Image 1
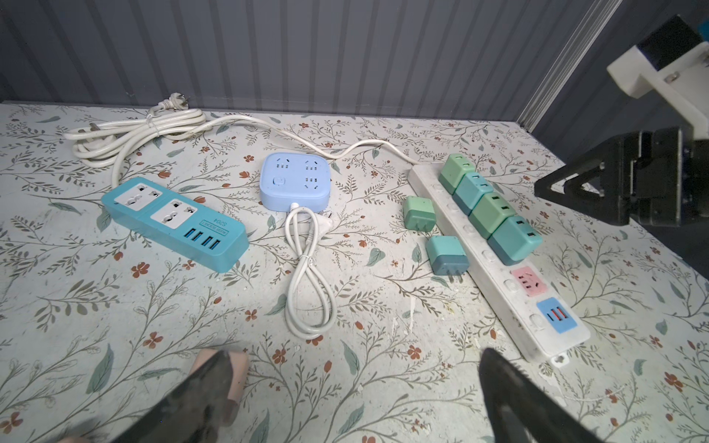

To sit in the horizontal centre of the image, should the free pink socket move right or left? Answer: left
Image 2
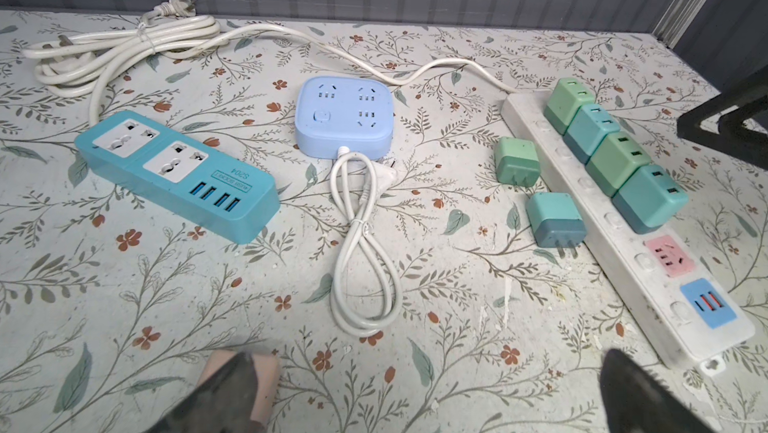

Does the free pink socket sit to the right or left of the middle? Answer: right
